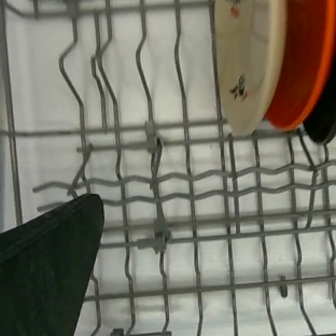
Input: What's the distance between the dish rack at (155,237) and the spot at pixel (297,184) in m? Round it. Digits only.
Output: 0.13
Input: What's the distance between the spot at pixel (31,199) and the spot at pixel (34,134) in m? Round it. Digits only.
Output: 0.06
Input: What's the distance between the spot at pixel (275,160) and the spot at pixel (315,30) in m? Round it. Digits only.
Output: 0.14
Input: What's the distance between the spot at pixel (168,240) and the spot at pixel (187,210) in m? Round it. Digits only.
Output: 0.03
